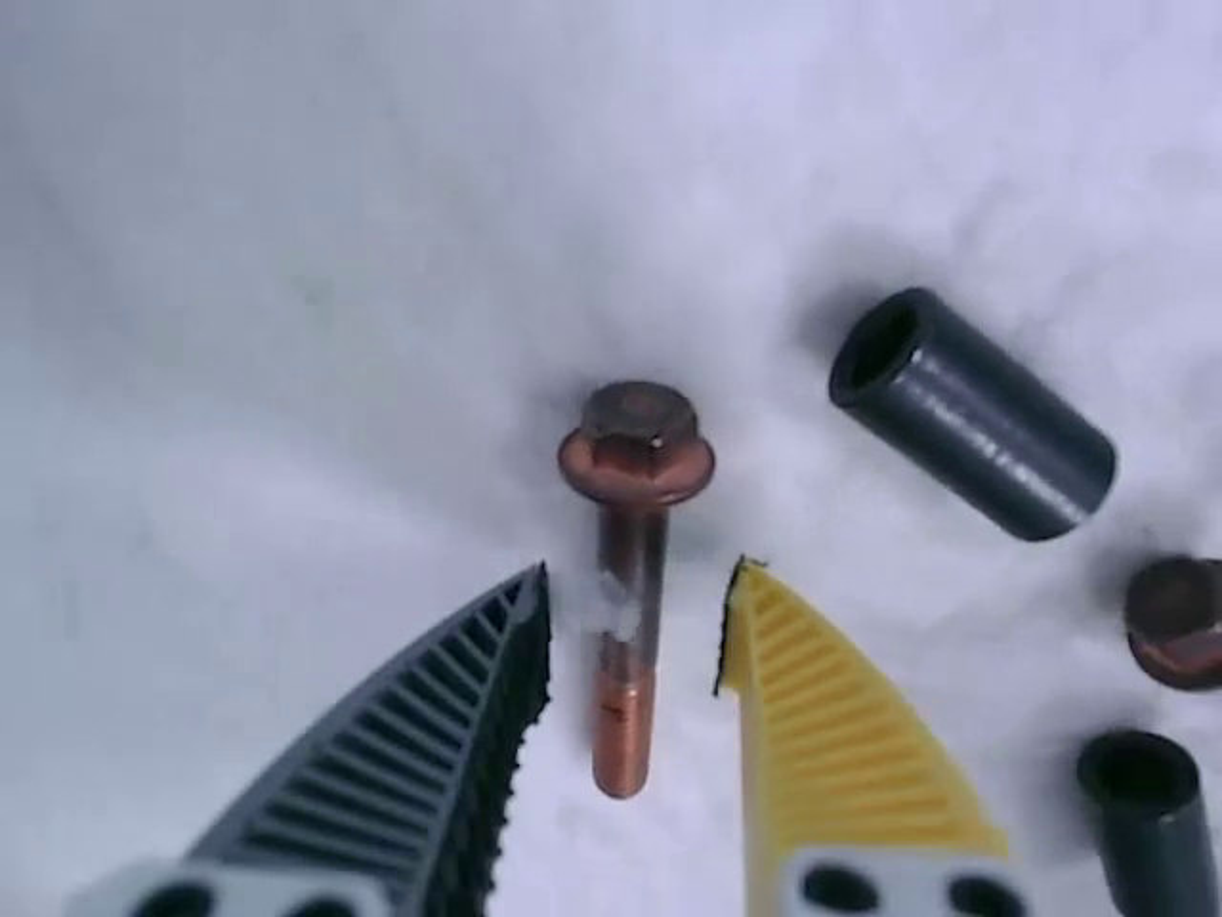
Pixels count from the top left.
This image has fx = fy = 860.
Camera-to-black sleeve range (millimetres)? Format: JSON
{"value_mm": 100}

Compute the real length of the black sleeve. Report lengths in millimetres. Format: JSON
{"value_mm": 36}

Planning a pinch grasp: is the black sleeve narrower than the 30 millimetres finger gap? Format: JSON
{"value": true}

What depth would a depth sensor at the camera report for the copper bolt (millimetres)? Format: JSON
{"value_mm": 119}

